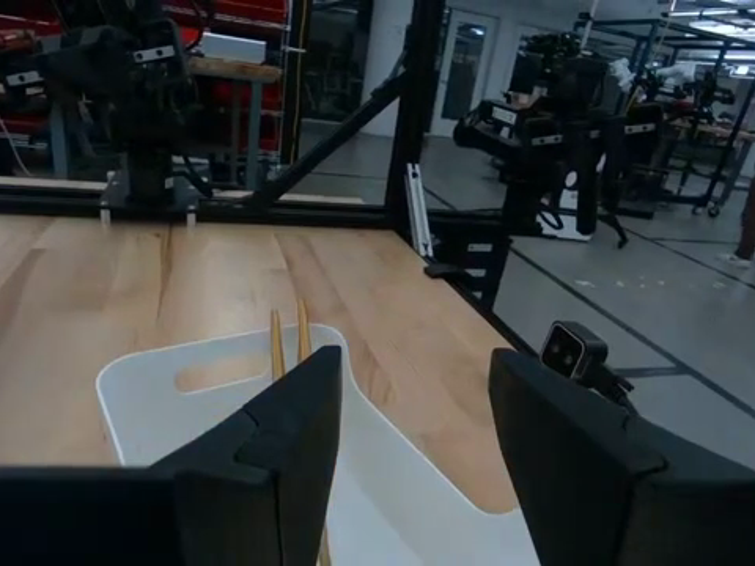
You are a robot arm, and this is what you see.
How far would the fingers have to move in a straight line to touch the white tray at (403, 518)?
21.5 centimetres

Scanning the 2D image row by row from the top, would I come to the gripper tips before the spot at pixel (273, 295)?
no

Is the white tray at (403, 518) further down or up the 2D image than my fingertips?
down

